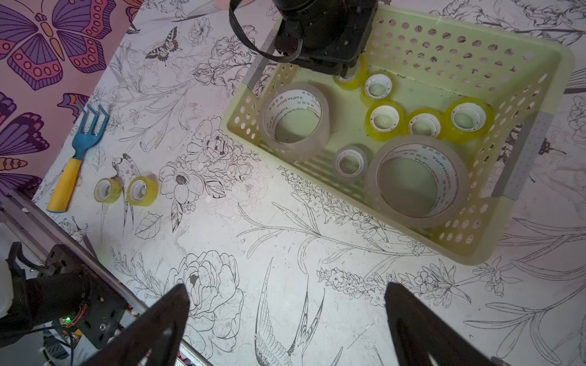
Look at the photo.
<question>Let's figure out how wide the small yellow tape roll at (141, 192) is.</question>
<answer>To grasp the small yellow tape roll at (141, 192), the gripper must open about 5.3 cm.</answer>
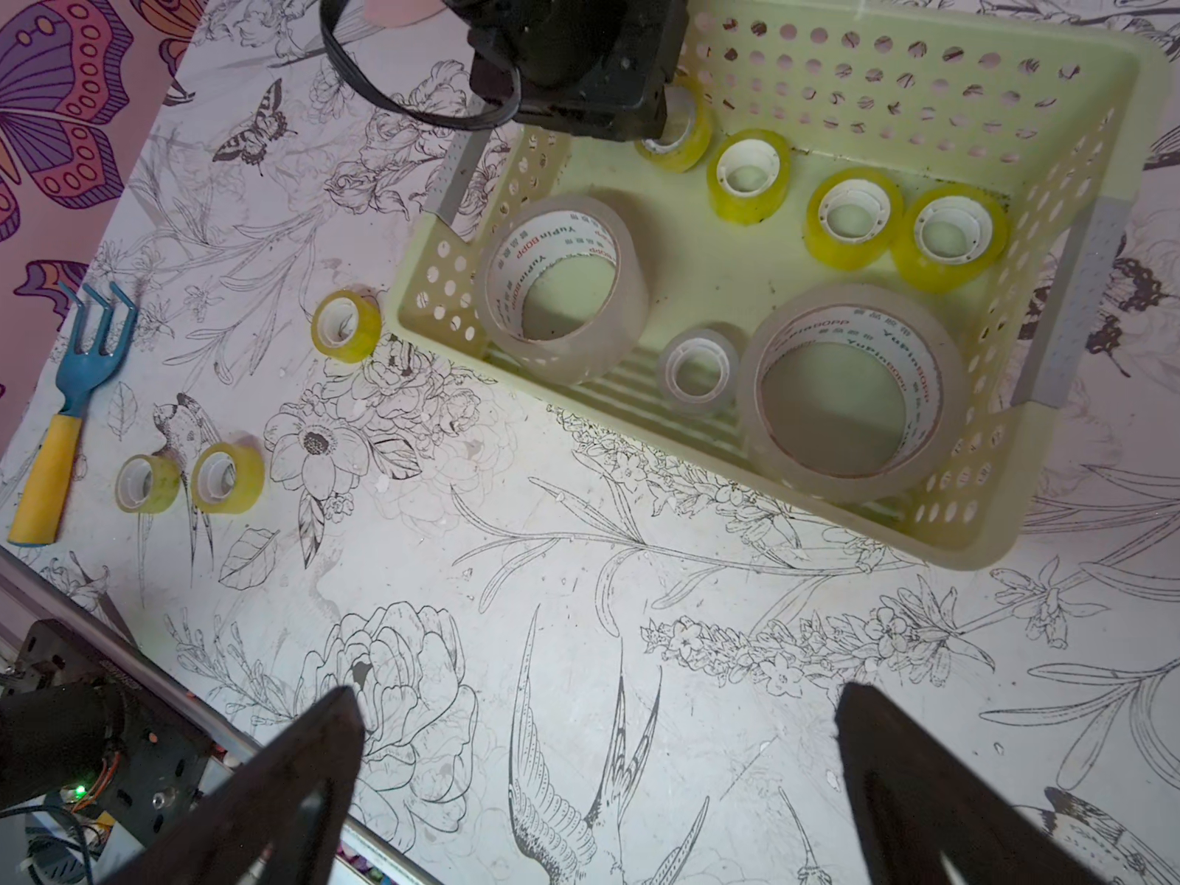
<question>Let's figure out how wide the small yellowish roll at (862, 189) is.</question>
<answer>To grasp the small yellowish roll at (862, 189), the gripper must open about 4.8 cm.</answer>
